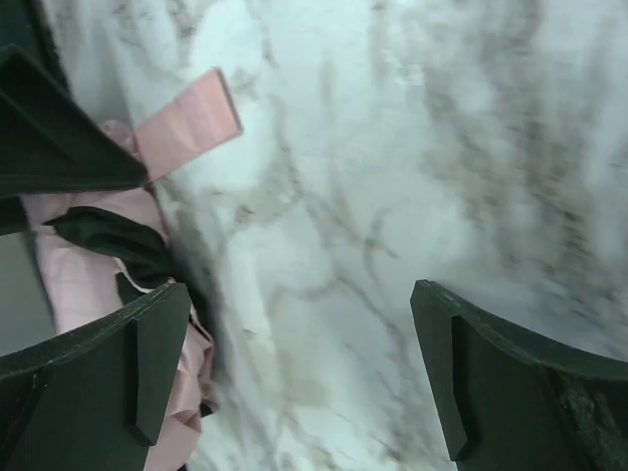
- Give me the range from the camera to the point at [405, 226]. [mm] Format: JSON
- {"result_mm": 156}
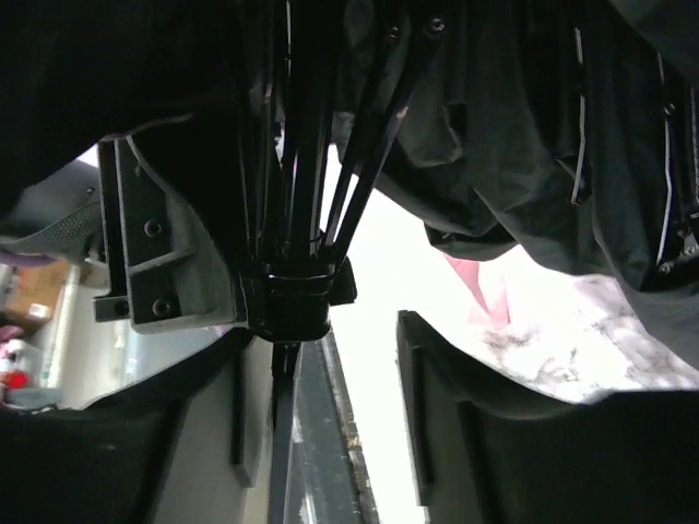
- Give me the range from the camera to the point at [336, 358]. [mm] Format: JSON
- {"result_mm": 540}
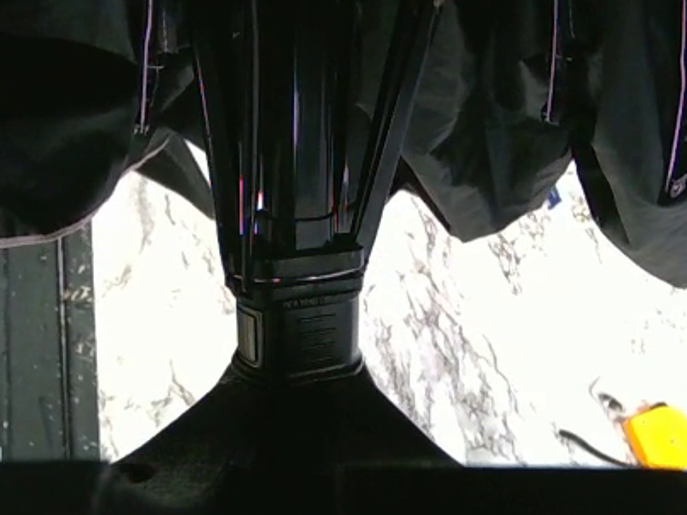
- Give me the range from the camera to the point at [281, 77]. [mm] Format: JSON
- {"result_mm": 93}
